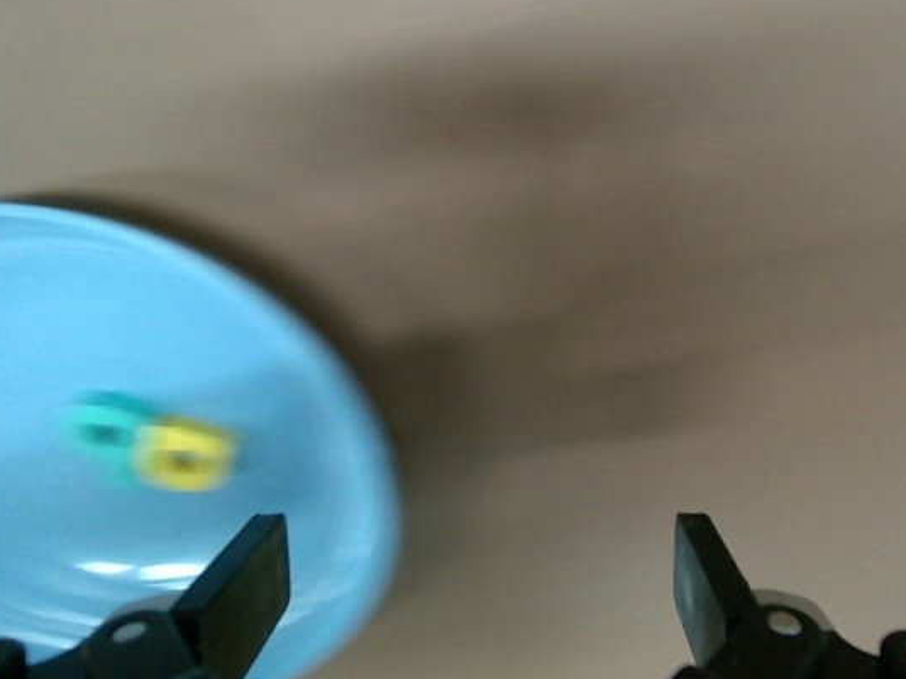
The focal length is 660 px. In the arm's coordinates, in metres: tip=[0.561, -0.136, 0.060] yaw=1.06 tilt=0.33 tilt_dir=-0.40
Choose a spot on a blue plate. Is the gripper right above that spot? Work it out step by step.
Blue plate: pixel (107, 315)
Going straight down, the gripper lands at: (487, 385)
Error right in the image ≈ -0.116 m
Error up in the image ≈ 0.033 m
Image right, in the arm's axes = (cos(yaw), sin(yaw)) = (cos(1.06), sin(1.06)) = (0.489, 0.872)
Image up, in the arm's axes = (-sin(yaw), cos(yaw)) = (-0.872, 0.489)
Move = error right · image right + error up · image up = -0.116 · (0.489, 0.872) + 0.033 · (-0.872, 0.489) = (-0.086, -0.085) m
Target = tip + move = (0.561, -0.136) + (-0.086, -0.085) = (0.475, -0.221) m
Length of the move = √((-0.086)² + (-0.085)²) = 0.121 m
Lined up (within 0.02 m)? 0.121 ≥ 0.02, so no
